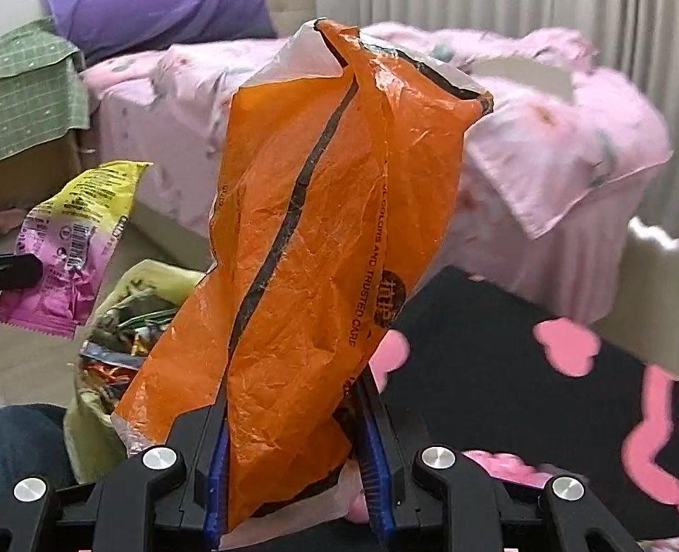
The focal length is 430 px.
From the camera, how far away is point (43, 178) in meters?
1.611

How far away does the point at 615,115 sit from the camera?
1.933 ft

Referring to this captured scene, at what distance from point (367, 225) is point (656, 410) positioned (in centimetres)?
41.2

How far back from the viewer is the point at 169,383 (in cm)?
12.0

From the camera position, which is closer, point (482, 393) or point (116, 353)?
point (482, 393)

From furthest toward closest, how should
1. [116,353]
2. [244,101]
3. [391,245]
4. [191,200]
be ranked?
[191,200], [116,353], [244,101], [391,245]

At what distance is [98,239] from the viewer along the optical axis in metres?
0.226

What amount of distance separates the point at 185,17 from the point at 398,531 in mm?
2212

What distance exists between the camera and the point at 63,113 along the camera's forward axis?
1330 mm

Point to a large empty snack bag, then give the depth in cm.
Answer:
(316, 246), 9.3 cm

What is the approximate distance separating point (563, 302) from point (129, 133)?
4.252 feet

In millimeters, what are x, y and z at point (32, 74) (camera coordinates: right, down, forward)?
(-1109, -746, 1178)

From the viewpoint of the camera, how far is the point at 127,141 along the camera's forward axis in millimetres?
1265

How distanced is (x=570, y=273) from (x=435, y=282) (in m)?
0.192

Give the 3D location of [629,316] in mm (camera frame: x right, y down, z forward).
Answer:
(989, 140, 1240)

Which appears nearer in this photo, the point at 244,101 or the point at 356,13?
the point at 244,101

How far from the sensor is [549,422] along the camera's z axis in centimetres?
32.2

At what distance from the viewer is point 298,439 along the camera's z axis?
0.295 feet
